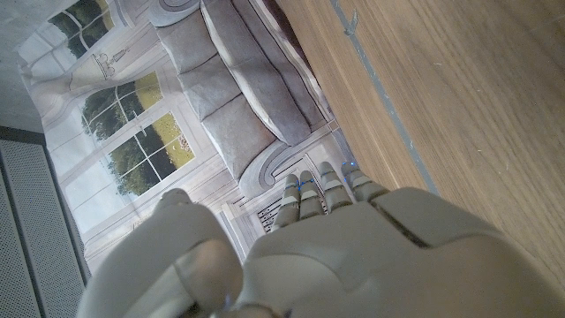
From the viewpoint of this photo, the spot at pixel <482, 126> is 17.3 centimetres away.
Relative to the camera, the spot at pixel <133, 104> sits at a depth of 63.6 centimetres.
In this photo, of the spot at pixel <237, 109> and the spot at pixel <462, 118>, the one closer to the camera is the spot at pixel <462, 118>.
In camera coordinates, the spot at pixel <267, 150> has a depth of 60.0 centimetres.
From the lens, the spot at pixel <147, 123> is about 62.5 centimetres away.
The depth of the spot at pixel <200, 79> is 63.8 centimetres.
